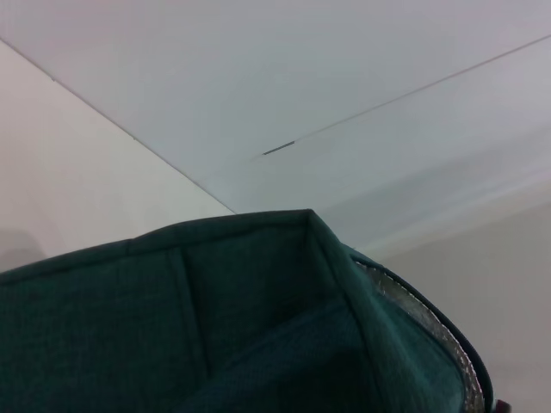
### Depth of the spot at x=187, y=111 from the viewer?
53.1 cm

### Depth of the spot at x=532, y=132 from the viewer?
82.9 cm

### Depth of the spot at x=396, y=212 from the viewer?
106.5 cm

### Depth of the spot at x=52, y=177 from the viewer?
38.0 cm

